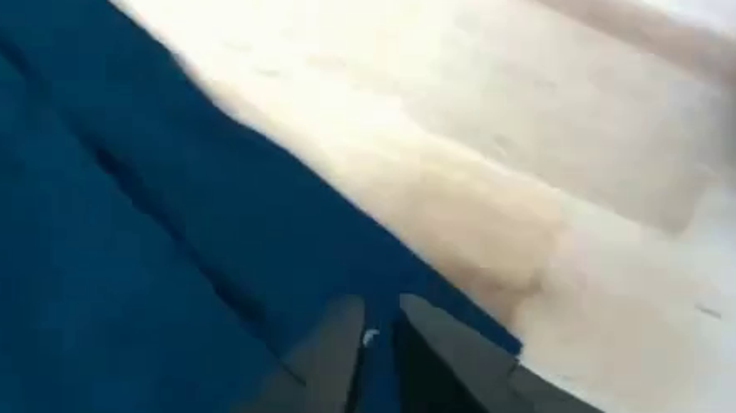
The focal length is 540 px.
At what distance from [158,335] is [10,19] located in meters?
0.098

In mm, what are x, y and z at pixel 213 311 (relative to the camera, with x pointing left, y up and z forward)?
(40, -27, 137)

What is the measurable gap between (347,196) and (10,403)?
0.356 feet

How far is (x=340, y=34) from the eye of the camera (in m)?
0.135

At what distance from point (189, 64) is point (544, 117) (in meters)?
0.090

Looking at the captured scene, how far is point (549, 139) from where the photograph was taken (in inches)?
5.14

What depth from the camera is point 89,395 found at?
0.448 ft

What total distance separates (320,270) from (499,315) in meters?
0.045

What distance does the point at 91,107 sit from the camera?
14.1 cm

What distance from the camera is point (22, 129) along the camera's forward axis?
0.142 metres

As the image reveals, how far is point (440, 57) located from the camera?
0.133 m

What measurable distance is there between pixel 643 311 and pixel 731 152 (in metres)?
0.040

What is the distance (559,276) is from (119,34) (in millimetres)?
129

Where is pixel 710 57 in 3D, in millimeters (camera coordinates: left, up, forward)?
(-75, 33, 127)

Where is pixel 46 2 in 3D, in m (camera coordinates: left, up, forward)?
(0.089, 0.057, 0.144)

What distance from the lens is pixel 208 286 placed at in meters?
0.137

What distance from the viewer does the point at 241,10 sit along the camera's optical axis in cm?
13.8

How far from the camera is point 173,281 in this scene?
0.138m
